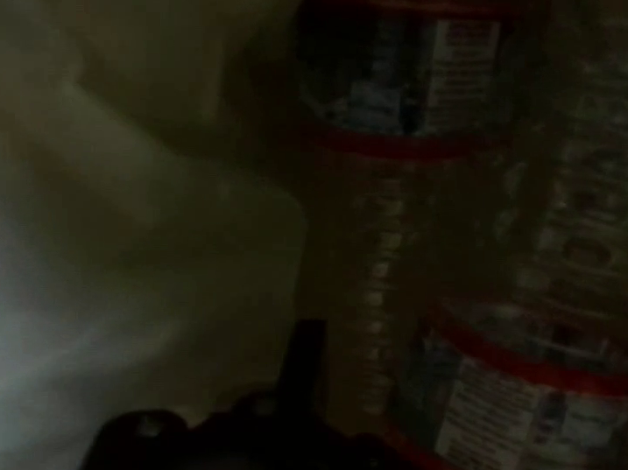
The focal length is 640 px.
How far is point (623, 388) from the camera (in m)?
0.15
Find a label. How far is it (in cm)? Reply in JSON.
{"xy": [403, 64], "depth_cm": 14.1}
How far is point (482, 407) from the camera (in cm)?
15.1
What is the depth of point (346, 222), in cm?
15.7
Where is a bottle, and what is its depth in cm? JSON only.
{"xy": [539, 347], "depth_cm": 14.8}
